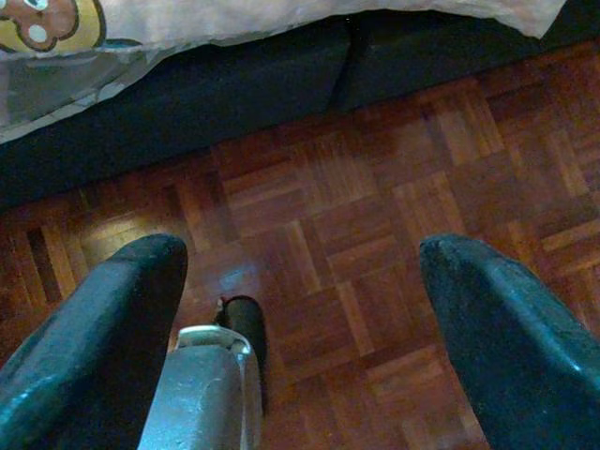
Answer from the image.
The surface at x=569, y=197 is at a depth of 71.3 cm.
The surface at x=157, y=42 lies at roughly 29.7 cm from the camera.
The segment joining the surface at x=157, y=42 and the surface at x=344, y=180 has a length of 44.3 cm.
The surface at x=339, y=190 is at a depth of 68.5 cm.
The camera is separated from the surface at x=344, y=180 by 68.7 cm.
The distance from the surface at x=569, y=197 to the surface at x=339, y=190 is 45.1 cm.
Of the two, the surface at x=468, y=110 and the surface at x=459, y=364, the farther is the surface at x=468, y=110.
